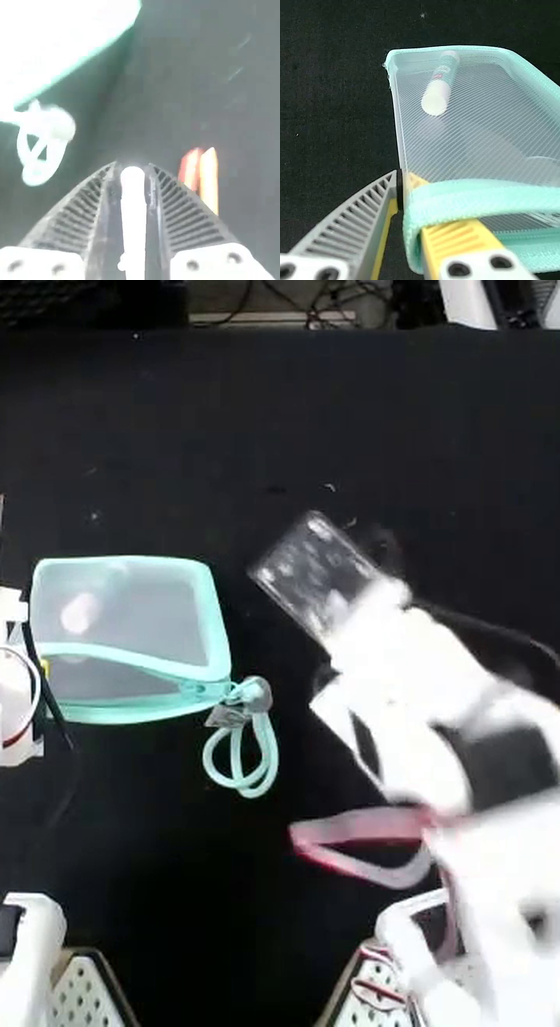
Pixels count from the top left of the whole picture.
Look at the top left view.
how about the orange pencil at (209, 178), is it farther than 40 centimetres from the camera no
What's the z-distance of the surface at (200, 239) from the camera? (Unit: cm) Estimated at 8.6 centimetres.
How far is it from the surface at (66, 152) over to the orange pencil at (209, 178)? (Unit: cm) Roughly 13.8 centimetres.
